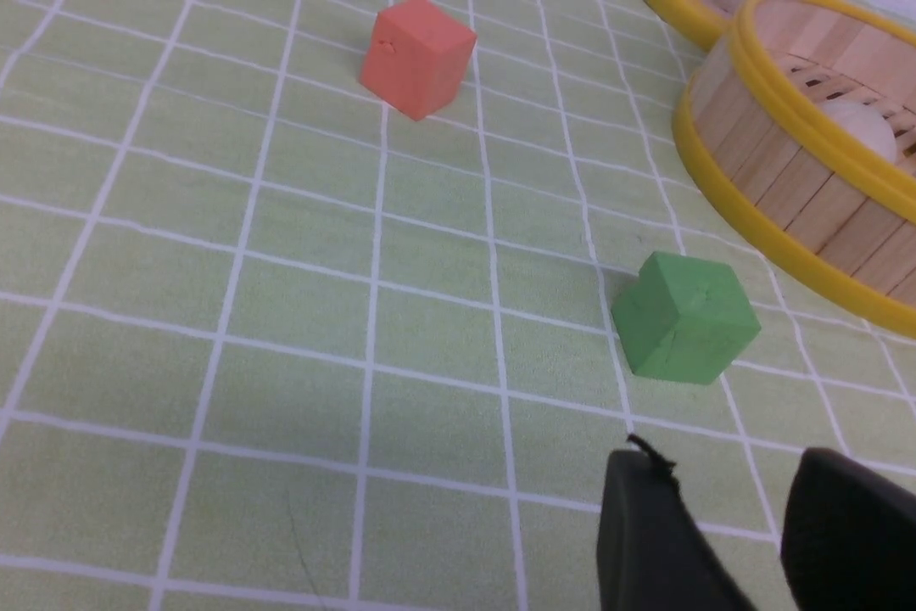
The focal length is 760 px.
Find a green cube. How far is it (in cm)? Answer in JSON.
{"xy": [684, 318], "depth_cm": 27.4}
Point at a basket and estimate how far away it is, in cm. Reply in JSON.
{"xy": [798, 195], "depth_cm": 35.9}
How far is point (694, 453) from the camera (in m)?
0.279
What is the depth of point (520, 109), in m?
0.400
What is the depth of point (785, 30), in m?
0.466
